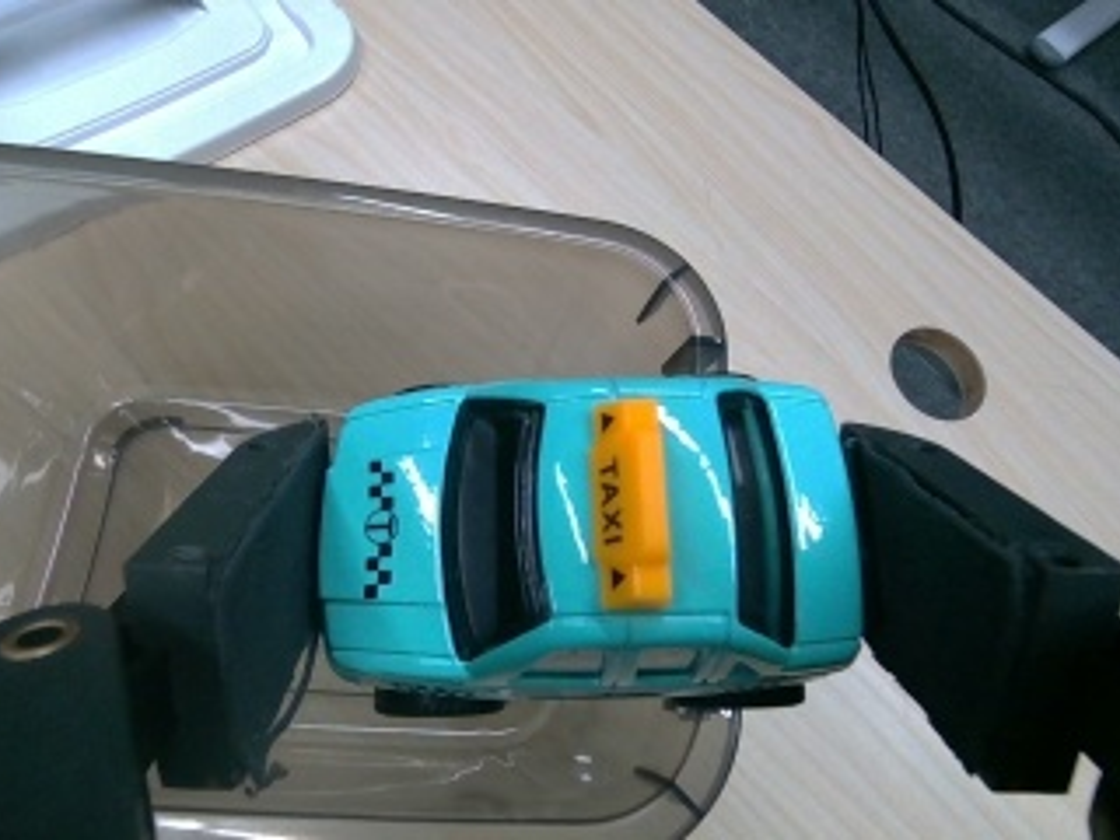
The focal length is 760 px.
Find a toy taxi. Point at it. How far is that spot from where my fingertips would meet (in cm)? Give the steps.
Where the fingertips would meet: at (576, 463), depth ≈ 11.2 cm
Toy taxi: at (589, 523), depth ≈ 7.8 cm
Forward = object depth - fingertip depth = 7.8 - 11.2 = -3.4 cm
Right of the fingertips ≈ -0.1 cm
Down from the fingertips ≈ 0.4 cm
Distance = √(forward² + right² + down²) = √((-3.4)² + (-0.1)² + 0.4²) = 3.4 cm
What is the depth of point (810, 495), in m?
0.081
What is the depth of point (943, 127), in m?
1.332
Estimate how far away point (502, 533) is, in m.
0.081
